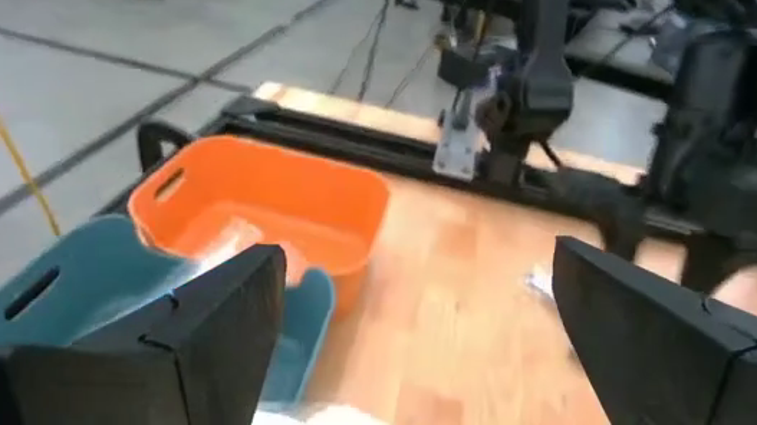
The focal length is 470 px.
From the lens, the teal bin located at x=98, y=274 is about 14.0 inches away.
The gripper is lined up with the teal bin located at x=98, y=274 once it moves 8.8 inches left and 5.5 inches down.
